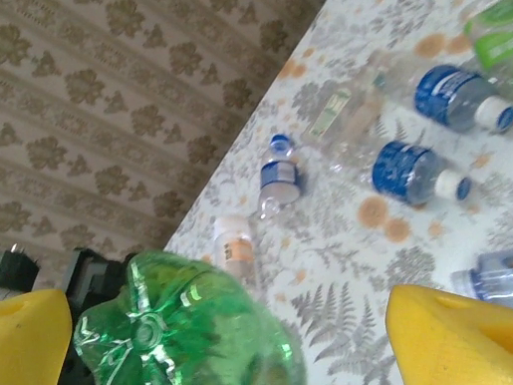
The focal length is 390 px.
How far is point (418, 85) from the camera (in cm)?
43.6
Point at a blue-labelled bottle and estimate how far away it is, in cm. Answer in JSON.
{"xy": [450, 95], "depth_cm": 40.2}
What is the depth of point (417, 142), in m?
0.478
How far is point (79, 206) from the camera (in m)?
0.769
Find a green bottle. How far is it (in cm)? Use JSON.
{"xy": [184, 332], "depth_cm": 12.0}
